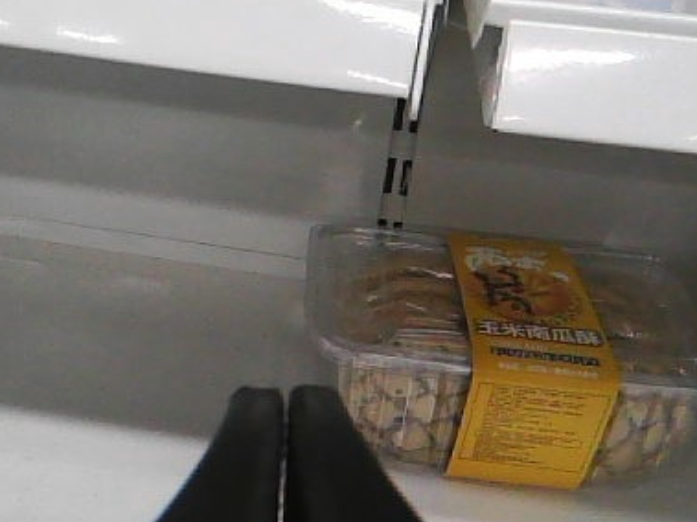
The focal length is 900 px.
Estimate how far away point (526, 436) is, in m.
0.479
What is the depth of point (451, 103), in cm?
62.4
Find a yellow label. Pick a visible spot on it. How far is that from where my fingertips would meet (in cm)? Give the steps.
Where the fingertips would meet: pixel (291, 454), depth ≈ 12.0 cm
Yellow label: pixel (543, 392), depth ≈ 46.0 cm
Ahead = object depth - fingertip depth = 46.0 - 12.0 = 34.0 cm
Right of the fingertips ≈ 12.8 cm
Down from the fingertips ≈ 5.3 cm
Total distance = √(ahead² + right² + down²) = √(34.0² + 12.8² + 5.3²) = 36.7 cm
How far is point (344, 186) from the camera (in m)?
0.665
